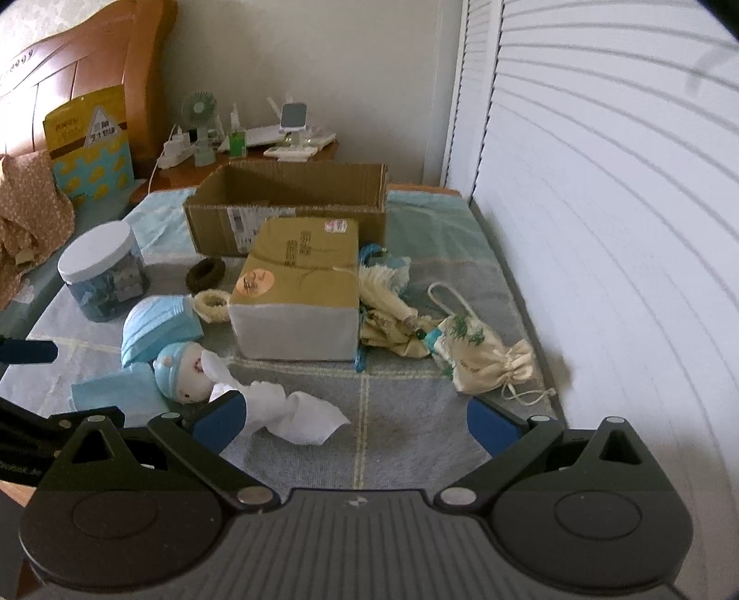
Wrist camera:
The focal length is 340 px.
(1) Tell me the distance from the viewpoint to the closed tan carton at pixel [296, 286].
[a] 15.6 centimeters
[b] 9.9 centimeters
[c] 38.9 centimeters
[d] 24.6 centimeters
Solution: d
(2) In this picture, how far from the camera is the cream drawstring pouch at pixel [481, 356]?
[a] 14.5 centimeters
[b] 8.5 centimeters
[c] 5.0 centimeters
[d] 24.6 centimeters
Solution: d
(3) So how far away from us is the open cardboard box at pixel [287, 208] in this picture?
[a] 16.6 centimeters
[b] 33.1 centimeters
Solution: b
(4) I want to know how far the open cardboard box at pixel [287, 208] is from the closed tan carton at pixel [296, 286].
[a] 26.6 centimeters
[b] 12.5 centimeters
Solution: b
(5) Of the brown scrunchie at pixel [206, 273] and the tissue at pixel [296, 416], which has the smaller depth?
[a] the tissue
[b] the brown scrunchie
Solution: a
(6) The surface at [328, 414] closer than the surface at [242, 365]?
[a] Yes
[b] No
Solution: a
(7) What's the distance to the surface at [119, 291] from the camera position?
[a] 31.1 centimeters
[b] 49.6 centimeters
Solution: a
